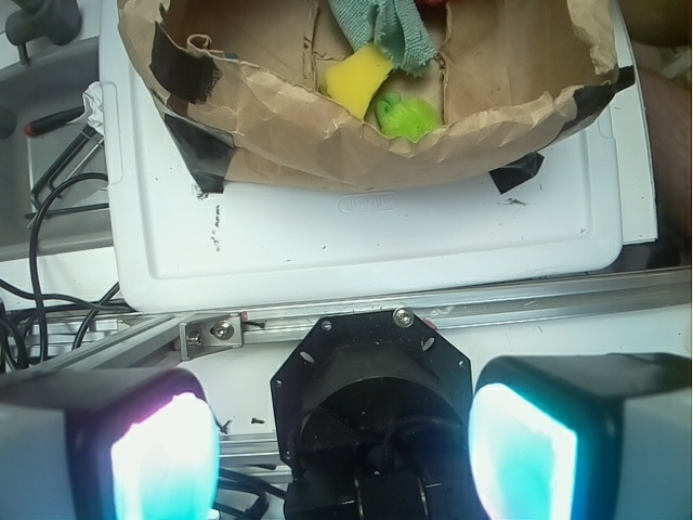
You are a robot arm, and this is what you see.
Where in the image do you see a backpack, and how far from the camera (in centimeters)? not found
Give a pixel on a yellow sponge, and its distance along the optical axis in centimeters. x=355, y=78, 25.8 cm
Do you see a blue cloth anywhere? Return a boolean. true
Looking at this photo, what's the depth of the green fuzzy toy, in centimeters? 26.4
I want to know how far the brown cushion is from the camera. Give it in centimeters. not in this picture
